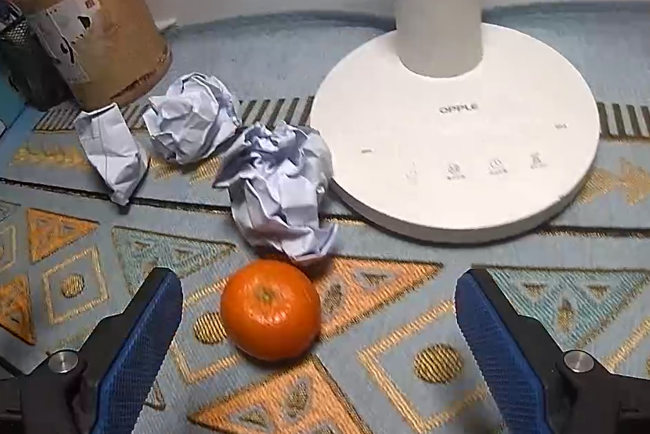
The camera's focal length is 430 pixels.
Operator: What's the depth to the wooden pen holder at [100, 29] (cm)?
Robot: 27.8
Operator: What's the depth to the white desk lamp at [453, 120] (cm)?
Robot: 20.8
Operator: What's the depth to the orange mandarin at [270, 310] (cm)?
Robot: 15.0
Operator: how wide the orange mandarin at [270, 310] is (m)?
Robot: 0.039
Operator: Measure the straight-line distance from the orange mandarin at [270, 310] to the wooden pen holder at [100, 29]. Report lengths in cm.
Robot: 24.4
